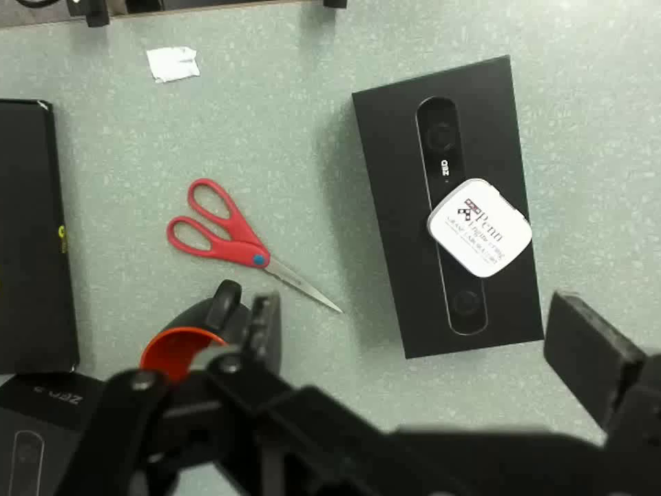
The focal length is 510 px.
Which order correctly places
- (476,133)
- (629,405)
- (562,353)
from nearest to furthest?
(629,405)
(562,353)
(476,133)

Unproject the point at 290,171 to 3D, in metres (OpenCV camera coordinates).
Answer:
(-0.035, -0.065, 0.430)

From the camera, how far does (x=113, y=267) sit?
1.551 ft

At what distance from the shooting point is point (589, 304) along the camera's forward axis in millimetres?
440

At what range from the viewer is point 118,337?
49.4 centimetres

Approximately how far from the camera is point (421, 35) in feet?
1.280

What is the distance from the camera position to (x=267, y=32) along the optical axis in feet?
1.311

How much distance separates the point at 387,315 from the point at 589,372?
0.324 m

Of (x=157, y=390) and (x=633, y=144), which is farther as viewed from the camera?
(x=633, y=144)

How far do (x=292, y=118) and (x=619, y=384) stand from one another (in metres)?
0.339

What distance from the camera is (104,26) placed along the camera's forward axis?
0.410 metres

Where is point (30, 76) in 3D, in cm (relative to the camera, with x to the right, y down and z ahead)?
(-25.8, -14.7, 42.7)

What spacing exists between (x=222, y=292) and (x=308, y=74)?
0.621 ft

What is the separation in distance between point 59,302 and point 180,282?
11.4 centimetres

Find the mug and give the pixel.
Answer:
[168,342]

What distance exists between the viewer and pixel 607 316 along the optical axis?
0.442m

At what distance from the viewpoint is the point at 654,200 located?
411 mm

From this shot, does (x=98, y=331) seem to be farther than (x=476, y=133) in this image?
Yes
